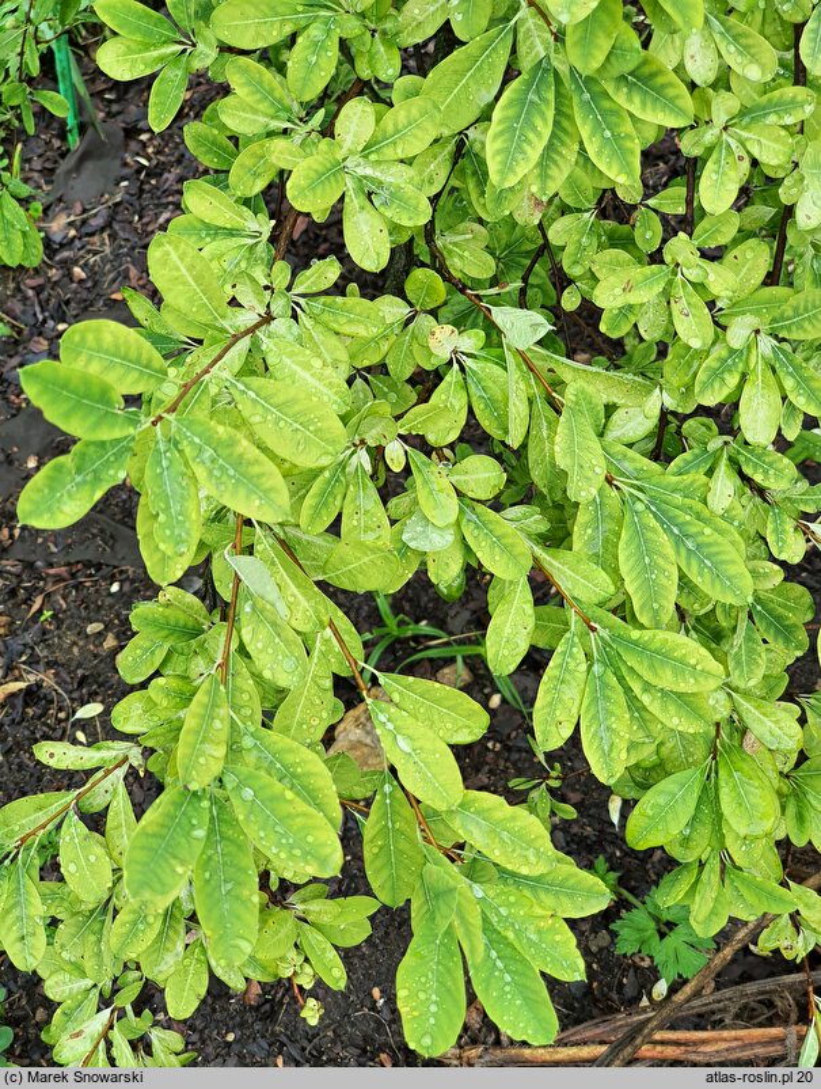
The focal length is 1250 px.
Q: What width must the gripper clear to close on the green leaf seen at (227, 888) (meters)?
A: Roughly 0.020 m.
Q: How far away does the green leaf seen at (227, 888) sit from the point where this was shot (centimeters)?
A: Roughly 39.3 cm.
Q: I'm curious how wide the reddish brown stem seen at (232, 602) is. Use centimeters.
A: Roughly 0.3 cm.
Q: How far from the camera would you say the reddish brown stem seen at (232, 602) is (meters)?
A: Roughly 0.430 m.
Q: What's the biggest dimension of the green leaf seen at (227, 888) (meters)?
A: Roughly 0.054 m.
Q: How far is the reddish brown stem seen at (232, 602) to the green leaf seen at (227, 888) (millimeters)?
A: Roughly 96 mm.
